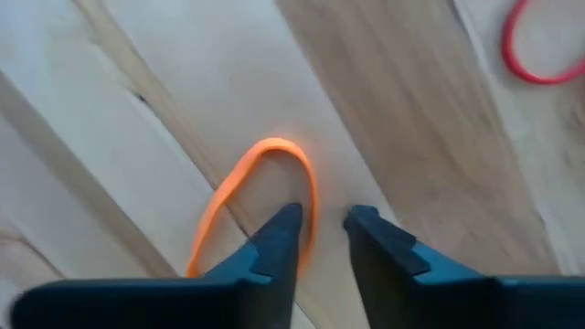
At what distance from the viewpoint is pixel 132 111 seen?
8.9 cm

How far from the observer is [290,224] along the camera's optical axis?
0.08 meters

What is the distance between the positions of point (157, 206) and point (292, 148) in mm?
50

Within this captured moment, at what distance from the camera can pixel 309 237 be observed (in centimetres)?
10.2

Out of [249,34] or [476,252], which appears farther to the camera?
[476,252]

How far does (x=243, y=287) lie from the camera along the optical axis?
0.04 meters

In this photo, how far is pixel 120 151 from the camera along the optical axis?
9.3cm

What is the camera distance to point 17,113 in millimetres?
90

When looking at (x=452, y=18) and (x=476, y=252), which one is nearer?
(x=452, y=18)

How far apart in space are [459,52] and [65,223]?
13.7cm

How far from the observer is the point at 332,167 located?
0.09 m

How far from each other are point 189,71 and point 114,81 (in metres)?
0.02

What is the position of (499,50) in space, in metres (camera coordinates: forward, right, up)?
(0.079, 0.054, 0.031)

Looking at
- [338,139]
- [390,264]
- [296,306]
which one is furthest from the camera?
[296,306]

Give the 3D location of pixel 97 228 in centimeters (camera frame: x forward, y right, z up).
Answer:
(10.3, -7.0, -2.2)

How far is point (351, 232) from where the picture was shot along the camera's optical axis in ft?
0.31

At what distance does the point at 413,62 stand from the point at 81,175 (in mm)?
109

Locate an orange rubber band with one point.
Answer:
(265, 178)
